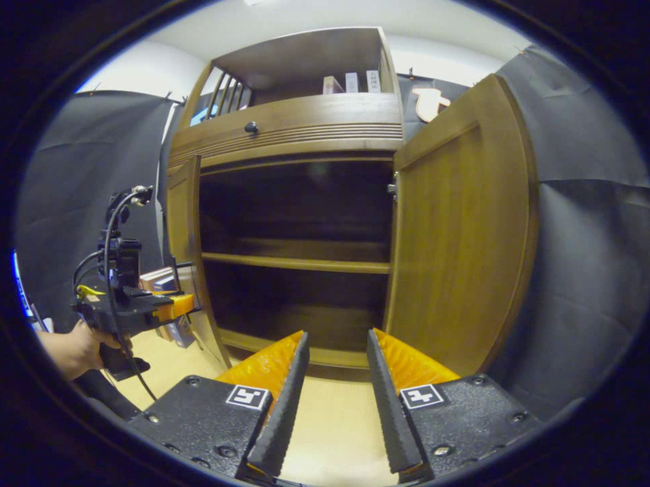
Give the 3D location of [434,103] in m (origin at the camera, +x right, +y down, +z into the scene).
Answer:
(0.423, -0.641, 0.601)

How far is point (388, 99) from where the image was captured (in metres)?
0.189

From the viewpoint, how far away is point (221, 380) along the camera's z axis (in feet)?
0.229

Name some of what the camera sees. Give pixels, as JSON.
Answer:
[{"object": "wooden floor", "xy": [334, 419]}, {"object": "shoe cabinet", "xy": [299, 128]}, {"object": "little knob", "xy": [250, 126]}]

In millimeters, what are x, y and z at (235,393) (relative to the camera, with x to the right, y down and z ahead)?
(-34, 62, 55)

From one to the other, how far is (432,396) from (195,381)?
9.1cm

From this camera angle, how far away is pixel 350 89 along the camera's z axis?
0.359 meters

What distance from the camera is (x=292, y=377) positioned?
0.080 meters

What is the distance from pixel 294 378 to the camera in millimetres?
80

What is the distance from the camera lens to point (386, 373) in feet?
0.261

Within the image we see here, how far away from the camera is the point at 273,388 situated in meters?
0.069

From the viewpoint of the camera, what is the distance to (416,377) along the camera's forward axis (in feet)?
0.237
